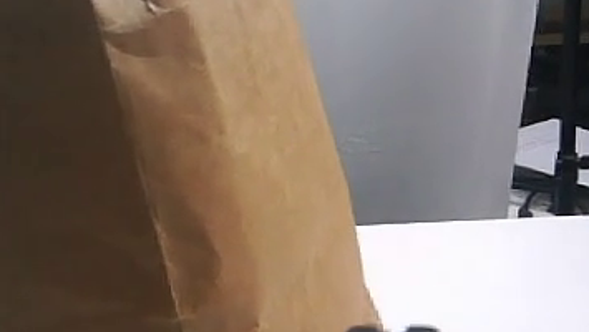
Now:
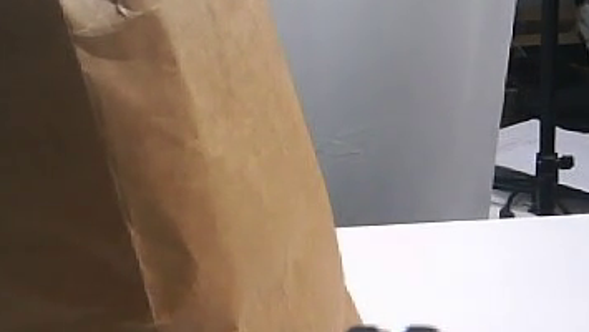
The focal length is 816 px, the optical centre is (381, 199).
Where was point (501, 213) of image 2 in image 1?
[520, 212]
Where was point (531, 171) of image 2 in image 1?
[551, 171]
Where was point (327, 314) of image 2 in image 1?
[347, 311]
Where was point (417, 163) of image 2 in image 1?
[436, 161]
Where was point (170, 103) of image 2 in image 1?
[196, 100]
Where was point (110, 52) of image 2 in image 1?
[139, 48]
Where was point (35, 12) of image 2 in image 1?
[65, 9]
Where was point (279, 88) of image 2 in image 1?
[303, 86]
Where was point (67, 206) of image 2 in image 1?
[94, 202]
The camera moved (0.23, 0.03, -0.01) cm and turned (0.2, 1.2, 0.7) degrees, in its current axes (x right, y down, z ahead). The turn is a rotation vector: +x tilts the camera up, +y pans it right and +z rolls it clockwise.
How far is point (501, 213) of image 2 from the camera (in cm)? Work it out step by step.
Match in image 1: (520, 212)
Lens distortion: small
Corrected for the turn = (520, 212) rotated by (-0.2, -1.2, -0.7) degrees = (503, 213)
Parallax in x = 503 - 501 = 2 px, too small to triangulate
Depth by eye ~ 109.8 cm
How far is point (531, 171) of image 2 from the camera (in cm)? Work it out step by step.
Match in image 1: (551, 171)
Lens distortion: small
Corrected for the turn = (551, 171) rotated by (-0.2, -1.2, -0.7) degrees = (533, 172)
Parallax in x = 533 - 531 = 2 px, too small to triangulate
Depth by eye ~ 115.6 cm
